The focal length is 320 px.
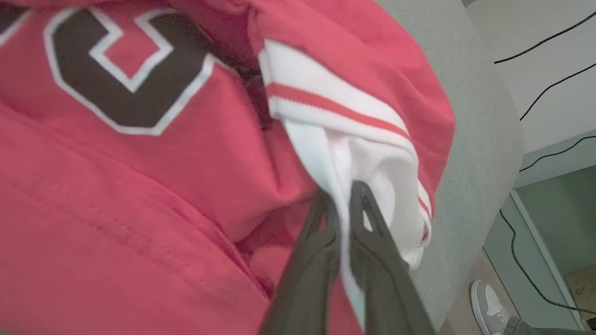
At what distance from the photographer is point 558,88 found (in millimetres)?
738

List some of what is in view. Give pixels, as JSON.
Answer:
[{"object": "garment", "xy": [343, 165]}]

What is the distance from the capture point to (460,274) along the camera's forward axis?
0.261m

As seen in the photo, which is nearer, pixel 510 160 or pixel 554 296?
pixel 510 160

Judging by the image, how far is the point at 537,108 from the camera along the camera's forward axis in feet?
2.573

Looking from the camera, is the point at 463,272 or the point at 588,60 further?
the point at 588,60

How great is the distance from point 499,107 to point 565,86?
49.4cm

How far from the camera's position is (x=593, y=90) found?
26.92 inches

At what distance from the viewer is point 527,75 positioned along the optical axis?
0.782m

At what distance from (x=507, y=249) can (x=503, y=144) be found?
24.85 inches

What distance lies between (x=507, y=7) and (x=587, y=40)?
0.214 meters

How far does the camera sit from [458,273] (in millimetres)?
260

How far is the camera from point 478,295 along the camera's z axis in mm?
773

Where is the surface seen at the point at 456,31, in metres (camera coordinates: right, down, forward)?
(0.240, -0.208, 0.450)

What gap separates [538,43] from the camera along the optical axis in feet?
2.429

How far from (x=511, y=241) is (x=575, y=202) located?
204 millimetres

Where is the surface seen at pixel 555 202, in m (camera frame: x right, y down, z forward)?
(0.748, 0.103, 0.819)

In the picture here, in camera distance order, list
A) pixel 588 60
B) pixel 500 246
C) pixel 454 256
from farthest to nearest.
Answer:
pixel 500 246, pixel 588 60, pixel 454 256
